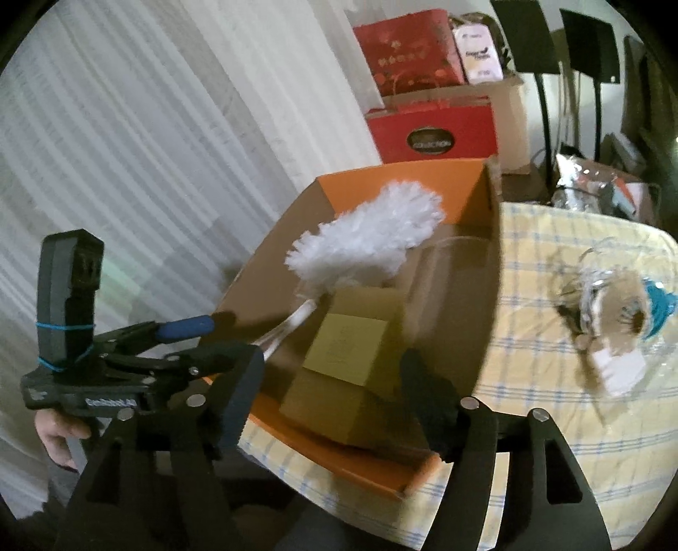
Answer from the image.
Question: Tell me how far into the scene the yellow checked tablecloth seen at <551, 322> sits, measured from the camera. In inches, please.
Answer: 7.3 inches

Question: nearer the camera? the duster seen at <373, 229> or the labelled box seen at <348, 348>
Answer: the labelled box

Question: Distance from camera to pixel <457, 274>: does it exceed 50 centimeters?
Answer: no

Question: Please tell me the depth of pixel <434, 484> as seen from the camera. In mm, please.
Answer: 151 millimeters

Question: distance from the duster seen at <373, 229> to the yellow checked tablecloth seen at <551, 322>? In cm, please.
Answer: 21.6 centimeters

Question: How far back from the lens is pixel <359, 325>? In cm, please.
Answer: 19.1 centimeters

